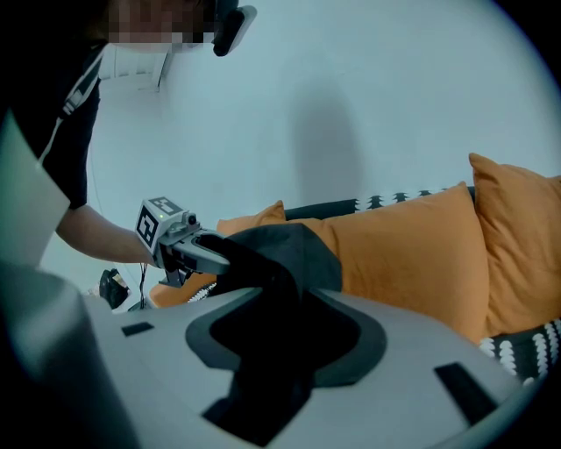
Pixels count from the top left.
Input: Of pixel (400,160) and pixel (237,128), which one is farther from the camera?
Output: Pixel (237,128).
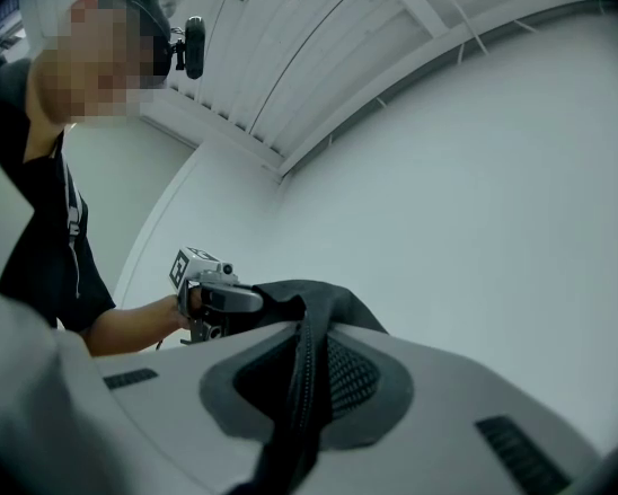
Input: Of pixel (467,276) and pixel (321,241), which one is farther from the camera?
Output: Pixel (321,241).
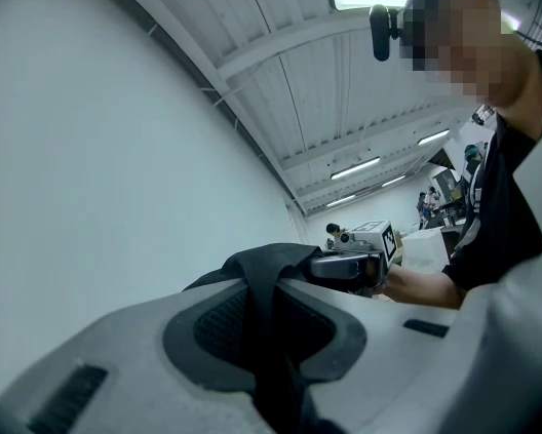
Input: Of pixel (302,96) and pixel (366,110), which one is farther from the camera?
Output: Pixel (366,110).
